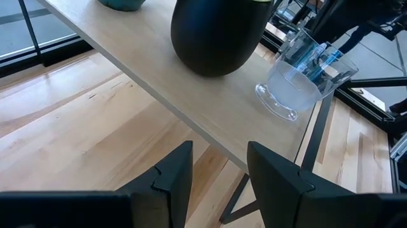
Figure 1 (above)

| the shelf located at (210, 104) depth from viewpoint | 239mm |
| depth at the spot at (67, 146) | 300mm |
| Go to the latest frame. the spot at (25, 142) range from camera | 284mm |
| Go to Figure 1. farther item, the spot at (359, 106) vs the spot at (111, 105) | the spot at (359, 106) |
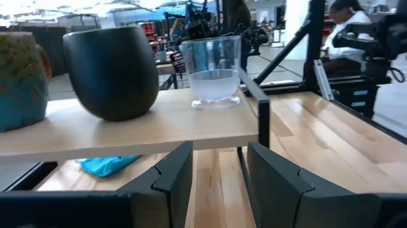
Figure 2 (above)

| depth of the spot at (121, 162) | 419mm |
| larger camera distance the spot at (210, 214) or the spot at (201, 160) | the spot at (201, 160) |
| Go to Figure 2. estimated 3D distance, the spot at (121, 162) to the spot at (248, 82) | 313mm |
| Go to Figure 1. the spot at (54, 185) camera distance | 267mm |
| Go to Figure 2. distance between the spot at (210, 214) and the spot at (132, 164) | 211mm |
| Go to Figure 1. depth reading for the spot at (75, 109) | 338mm |
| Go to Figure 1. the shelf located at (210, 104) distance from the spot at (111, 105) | 213mm |
